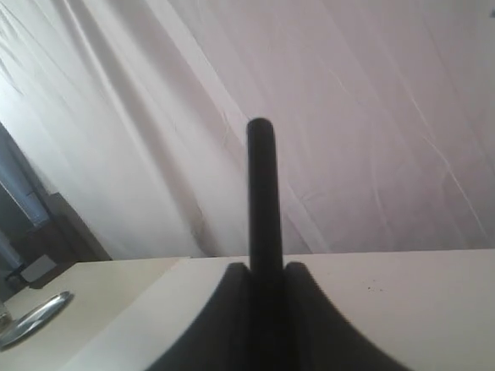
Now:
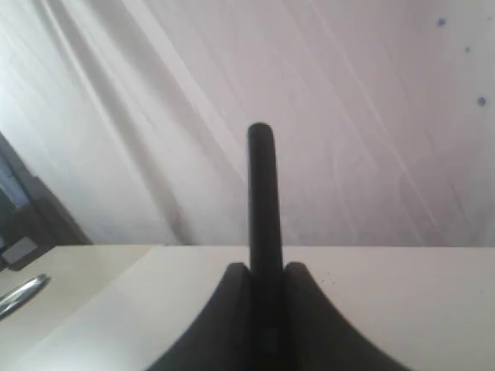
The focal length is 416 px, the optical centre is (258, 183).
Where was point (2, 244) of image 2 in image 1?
[20, 263]
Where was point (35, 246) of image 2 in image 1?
[54, 264]
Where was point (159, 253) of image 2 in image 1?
[185, 266]
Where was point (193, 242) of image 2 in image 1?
[219, 253]
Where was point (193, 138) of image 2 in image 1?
[219, 147]
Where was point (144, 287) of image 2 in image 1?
[173, 301]
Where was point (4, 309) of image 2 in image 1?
[29, 328]
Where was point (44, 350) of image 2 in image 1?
[73, 368]
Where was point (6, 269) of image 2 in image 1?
[26, 287]
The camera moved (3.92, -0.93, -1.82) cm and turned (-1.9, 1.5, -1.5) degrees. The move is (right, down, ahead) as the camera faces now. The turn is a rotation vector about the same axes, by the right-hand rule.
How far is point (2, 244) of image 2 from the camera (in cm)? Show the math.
Same point in image 1: (20, 263)
Lens distortion: small
Without the rotation = (20, 263) rotated by (1.9, -1.5, 1.5) degrees = (5, 243)
Parallax in x = 5 - 2 = 3 px, too small to triangulate
Estimated depth: about 293.5 cm
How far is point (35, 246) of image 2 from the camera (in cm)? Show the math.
Same point in image 1: (54, 264)
Lens distortion: small
Without the rotation = (54, 264) rotated by (1.9, -1.5, 1.5) degrees = (40, 245)
Parallax in x = 40 - 35 = 5 px, too small to triangulate
Estimated depth: about 244.6 cm
